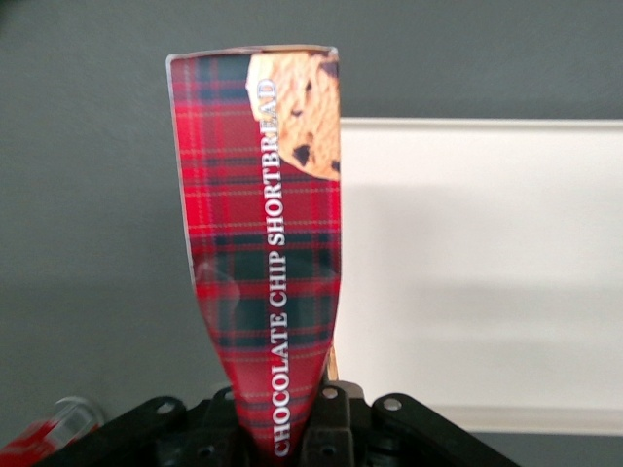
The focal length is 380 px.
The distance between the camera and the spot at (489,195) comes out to 32.5 centimeters.
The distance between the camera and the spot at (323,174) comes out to 9.6 centimeters.
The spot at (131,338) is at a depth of 34.9 centimeters.
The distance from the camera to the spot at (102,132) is 32.4 centimeters.
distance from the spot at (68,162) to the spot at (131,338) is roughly 16.7 centimeters
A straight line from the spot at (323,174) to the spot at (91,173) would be 30.9 centimeters long.
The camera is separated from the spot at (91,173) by 32.9 centimeters.
